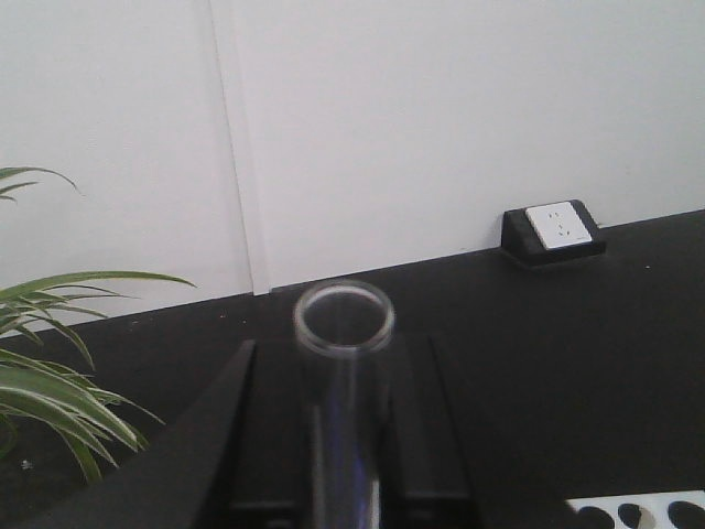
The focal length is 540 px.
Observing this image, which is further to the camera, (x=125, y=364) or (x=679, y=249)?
(x=679, y=249)

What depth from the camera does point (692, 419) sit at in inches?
22.36

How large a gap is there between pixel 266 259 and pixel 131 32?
0.362 meters

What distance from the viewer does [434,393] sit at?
0.093 m

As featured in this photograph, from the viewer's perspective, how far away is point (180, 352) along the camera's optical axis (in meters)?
0.725

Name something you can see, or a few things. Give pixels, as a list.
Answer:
- clear glass test tube (343, 332)

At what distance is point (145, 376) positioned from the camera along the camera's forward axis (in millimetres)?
685

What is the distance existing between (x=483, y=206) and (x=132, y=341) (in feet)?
1.926

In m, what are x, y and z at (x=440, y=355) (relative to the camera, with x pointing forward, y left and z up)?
(0.106, -0.019, -0.022)

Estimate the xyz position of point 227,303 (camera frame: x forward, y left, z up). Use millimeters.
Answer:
(829, 172, -97)

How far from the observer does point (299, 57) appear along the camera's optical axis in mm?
745

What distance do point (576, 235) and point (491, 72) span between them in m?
0.303

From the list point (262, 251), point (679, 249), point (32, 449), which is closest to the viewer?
point (32, 449)

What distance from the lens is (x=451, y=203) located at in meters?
0.899

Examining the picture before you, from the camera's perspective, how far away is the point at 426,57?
2.605 ft

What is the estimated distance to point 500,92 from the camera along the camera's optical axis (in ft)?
2.776

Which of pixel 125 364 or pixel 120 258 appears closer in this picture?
pixel 125 364

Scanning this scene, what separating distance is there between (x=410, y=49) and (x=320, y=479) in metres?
0.765
